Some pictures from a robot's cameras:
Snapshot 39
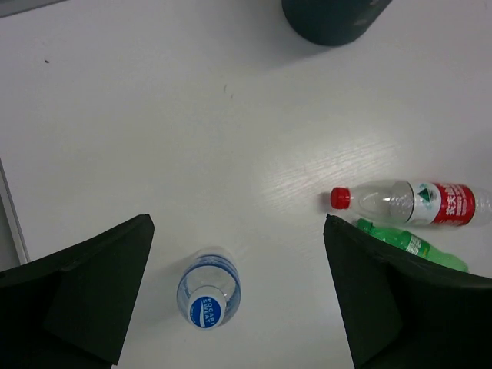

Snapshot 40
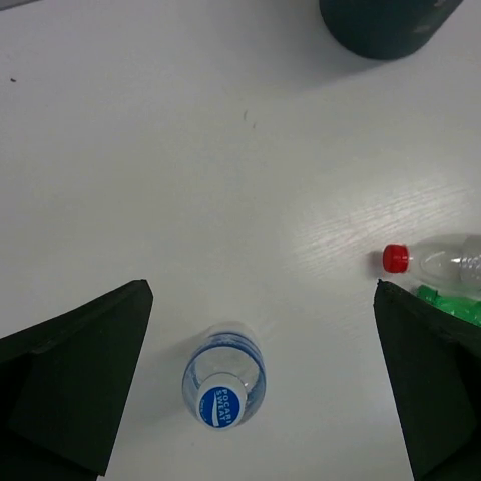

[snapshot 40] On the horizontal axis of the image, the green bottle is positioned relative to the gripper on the right.
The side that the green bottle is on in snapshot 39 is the right.
